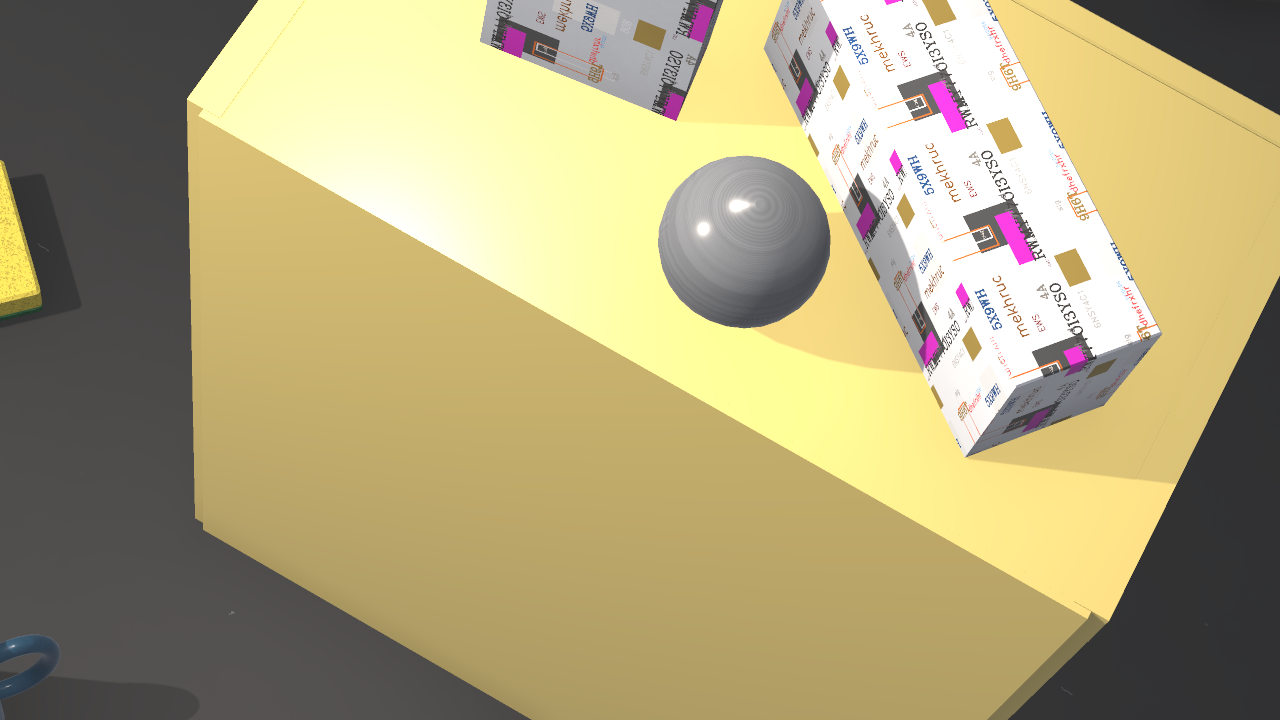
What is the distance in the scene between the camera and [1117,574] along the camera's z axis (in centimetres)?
105.8

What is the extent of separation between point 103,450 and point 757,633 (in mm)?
480

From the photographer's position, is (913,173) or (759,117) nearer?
(913,173)

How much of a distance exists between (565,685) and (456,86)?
448 mm

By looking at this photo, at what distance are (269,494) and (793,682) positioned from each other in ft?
1.050

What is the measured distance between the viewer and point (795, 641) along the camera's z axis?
1223 mm

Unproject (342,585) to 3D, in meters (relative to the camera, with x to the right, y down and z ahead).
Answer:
(-0.163, 0.124, 1.495)

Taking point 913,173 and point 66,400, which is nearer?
point 913,173

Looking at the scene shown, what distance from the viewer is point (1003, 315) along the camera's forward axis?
101.0 cm

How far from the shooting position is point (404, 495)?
132.4 centimetres

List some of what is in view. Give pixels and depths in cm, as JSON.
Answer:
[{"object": "ball", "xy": [744, 241], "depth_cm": 101.9}]

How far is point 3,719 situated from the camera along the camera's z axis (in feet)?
4.815

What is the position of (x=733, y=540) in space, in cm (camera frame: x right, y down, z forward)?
(4.0, 7.7, 116.2)

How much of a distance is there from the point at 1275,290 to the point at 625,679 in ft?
1.808

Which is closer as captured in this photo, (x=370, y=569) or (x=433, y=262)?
(x=433, y=262)

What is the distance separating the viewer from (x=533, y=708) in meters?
1.506

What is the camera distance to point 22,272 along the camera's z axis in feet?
5.099

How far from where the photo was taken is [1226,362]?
110.0 cm
